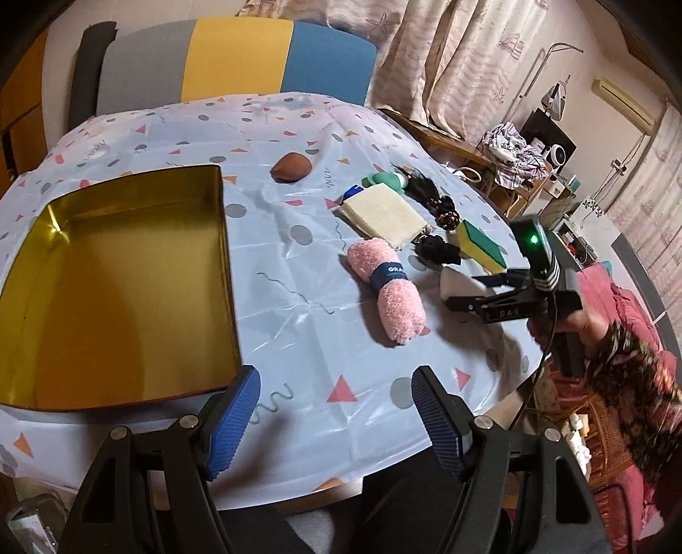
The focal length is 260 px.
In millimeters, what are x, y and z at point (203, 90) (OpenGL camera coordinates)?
(-470, 745, -628)

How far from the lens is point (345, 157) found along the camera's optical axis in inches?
19.53

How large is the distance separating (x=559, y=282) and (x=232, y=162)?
496 millimetres

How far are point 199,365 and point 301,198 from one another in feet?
0.912

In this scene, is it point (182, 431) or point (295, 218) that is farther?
point (295, 218)

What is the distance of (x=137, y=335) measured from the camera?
0.591ft

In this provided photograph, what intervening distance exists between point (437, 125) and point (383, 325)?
1308 millimetres

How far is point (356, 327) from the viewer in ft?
0.828

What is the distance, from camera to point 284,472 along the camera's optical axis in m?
0.162

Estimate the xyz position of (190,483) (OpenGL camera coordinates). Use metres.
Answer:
(-0.037, -0.047, -0.046)

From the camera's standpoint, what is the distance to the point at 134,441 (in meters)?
0.059

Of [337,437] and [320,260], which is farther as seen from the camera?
[320,260]

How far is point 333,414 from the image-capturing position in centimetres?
19.6

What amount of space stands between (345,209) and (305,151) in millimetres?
227

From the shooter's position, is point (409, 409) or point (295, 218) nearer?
point (409, 409)

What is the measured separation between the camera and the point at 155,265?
0.735 ft

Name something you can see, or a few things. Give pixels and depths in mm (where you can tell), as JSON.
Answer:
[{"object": "pale block", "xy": [456, 283], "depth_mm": 313}, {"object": "striped chair", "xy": [222, 64]}]

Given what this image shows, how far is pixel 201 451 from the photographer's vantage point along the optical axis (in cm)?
6.2
